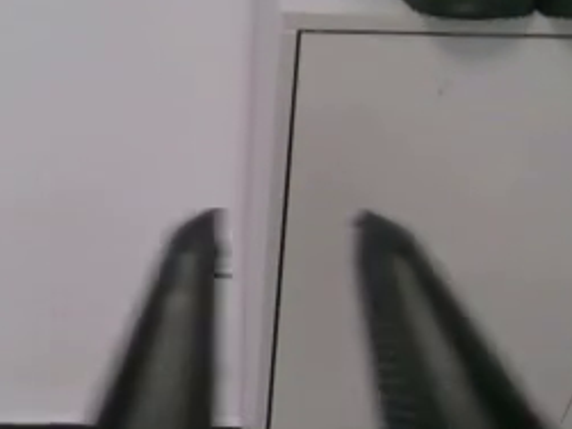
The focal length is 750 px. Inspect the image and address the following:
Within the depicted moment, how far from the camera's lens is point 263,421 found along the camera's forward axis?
1.818ft

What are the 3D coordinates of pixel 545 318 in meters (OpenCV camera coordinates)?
(0.176, 0.072, 0.518)

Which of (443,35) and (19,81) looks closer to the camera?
(443,35)

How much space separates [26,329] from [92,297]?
94 millimetres

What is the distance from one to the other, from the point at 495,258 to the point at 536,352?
0.102 metres

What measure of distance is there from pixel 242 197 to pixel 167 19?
0.615ft

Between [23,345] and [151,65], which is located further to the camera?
[23,345]

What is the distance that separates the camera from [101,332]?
2.712 ft

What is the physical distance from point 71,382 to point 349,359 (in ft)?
1.553

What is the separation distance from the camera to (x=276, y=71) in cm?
38.7

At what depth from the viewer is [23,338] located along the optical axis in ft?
2.702

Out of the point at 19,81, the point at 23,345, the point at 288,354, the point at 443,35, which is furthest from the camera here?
the point at 23,345

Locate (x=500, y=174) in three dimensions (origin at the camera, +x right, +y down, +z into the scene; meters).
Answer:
(0.123, -0.023, 0.443)

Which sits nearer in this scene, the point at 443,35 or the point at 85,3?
the point at 443,35

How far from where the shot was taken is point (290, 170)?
1.390 ft

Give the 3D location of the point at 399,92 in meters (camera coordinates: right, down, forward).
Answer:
(0.059, -0.064, 0.404)

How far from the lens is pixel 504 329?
0.521 metres

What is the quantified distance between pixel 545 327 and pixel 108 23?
1.405ft

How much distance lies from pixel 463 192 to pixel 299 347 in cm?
15.6

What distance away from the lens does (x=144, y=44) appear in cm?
65.1

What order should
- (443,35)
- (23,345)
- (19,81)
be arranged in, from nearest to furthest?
(443,35)
(19,81)
(23,345)

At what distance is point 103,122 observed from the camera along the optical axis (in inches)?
26.95

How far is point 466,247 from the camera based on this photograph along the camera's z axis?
47.3 cm
